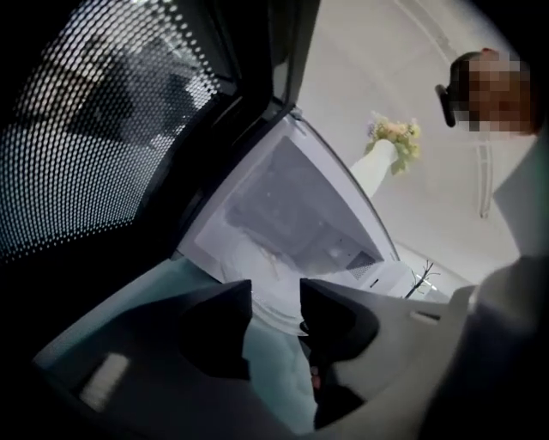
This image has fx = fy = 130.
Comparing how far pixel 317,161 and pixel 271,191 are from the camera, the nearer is pixel 317,161.
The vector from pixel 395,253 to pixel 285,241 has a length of 0.326 metres.
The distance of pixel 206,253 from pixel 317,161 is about 0.185 metres.
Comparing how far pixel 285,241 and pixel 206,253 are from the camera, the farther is pixel 285,241.
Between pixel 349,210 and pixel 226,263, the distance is 0.193 metres.
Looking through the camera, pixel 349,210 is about 0.170 metres away.
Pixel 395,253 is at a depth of 0.201 metres.
